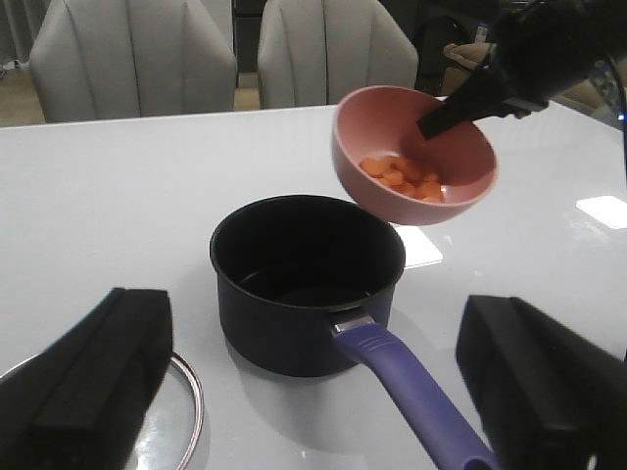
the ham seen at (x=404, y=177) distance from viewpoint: 15.9 inches
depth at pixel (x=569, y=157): 33.1 inches
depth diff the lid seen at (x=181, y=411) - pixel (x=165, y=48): -34.7 inches
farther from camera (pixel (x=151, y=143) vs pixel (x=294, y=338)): pixel (x=151, y=143)
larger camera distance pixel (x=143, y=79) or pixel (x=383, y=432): pixel (x=143, y=79)
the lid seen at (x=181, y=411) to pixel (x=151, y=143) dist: 20.4 inches
